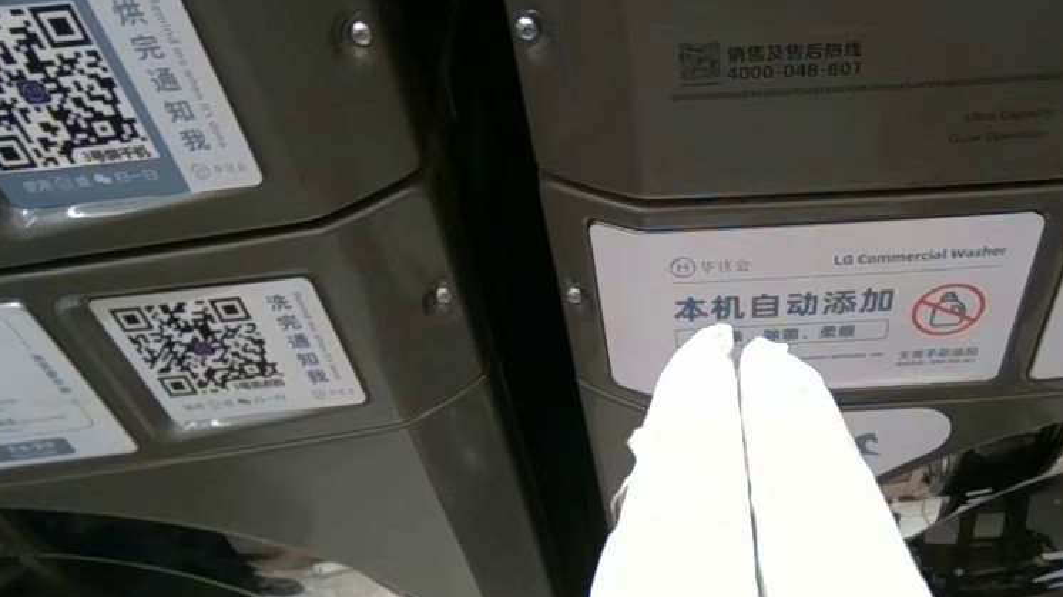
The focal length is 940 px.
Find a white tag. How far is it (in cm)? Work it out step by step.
Pixel: (887, 295)
Opposite edges: (602, 309), (1021, 298)
Size in pixels = √((1021 − 602)² + (309 − 298)²) = 419 px
True size ≈ 18.9 cm
Distance from the camera = focal length × true size / size in pixels = 940 × 18.9 / 419 = 42.4 cm
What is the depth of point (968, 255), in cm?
39.7
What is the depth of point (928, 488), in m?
0.549
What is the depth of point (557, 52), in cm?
33.6
